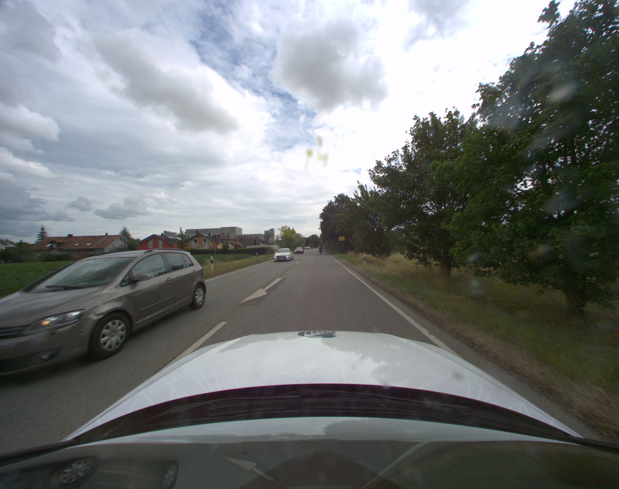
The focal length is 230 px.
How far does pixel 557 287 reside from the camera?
4983 mm

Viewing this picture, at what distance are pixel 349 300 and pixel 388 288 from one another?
2.02 metres

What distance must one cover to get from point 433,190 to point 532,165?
3.00 meters

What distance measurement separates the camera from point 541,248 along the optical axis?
396 centimetres

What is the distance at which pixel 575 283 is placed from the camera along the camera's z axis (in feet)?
15.1

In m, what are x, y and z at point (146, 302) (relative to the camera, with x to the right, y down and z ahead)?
(-3.04, 1.07, 4.20)

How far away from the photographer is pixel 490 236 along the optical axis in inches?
186

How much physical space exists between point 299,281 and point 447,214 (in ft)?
20.2

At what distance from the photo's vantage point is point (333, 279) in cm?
1049

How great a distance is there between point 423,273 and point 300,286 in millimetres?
4889

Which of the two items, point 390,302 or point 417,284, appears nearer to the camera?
point 390,302

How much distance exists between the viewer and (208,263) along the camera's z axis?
677 centimetres

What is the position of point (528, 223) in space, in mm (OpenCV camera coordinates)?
(3895, -356, 4210)

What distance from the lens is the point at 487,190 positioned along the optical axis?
4874 mm

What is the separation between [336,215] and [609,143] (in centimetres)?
3539

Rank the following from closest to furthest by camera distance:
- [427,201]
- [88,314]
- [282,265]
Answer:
[88,314], [427,201], [282,265]

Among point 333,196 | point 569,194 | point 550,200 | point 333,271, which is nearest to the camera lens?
point 569,194

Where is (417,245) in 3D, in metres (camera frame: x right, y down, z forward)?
(4.28, 0.08, 9.54)

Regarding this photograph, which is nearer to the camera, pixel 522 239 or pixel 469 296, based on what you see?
pixel 522 239

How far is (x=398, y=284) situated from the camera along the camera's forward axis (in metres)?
7.59

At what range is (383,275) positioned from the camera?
9690mm

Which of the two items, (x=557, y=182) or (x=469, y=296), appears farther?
(x=469, y=296)

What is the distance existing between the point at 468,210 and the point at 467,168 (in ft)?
3.01
